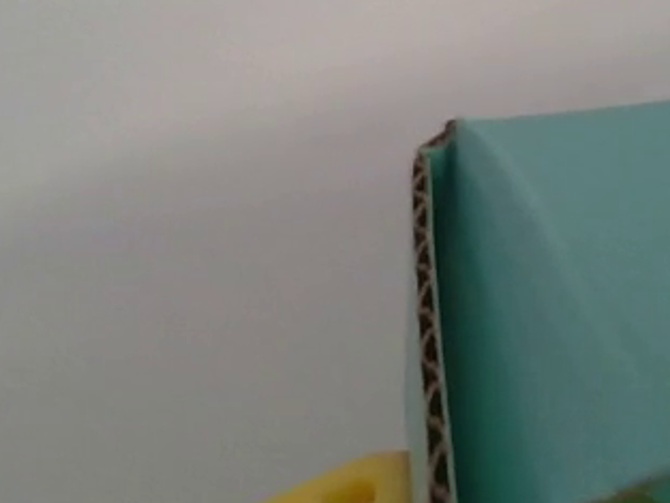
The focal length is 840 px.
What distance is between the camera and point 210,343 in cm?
15.4

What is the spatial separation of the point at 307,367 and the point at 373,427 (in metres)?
0.016

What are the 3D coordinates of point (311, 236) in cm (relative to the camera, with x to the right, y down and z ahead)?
(-0.4, -0.3, 16.5)

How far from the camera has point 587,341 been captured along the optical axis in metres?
0.071

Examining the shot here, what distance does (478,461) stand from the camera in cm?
7.8

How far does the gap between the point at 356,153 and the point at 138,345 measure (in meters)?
0.058

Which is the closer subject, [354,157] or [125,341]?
[125,341]

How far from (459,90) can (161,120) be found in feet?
0.212

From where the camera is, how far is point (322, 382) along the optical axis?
152 millimetres

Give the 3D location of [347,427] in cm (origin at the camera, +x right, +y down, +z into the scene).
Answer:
(0.3, 3.0, 14.9)

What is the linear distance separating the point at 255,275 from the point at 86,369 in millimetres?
33

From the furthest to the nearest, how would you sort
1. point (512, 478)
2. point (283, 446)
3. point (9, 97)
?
point (9, 97), point (283, 446), point (512, 478)

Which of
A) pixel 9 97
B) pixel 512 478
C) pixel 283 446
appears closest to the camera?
pixel 512 478

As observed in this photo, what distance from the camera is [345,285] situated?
16.1 cm

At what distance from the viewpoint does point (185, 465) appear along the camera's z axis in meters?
0.144

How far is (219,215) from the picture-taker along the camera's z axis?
0.166 meters

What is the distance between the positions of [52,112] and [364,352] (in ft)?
0.259

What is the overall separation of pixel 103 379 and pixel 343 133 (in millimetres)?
68

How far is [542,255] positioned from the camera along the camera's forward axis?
0.264ft

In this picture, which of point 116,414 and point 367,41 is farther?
point 367,41

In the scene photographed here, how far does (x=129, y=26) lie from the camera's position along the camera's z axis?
0.608 feet

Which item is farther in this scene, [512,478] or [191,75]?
[191,75]

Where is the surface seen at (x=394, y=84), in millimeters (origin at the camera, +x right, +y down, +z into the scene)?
(13, -37, 185)
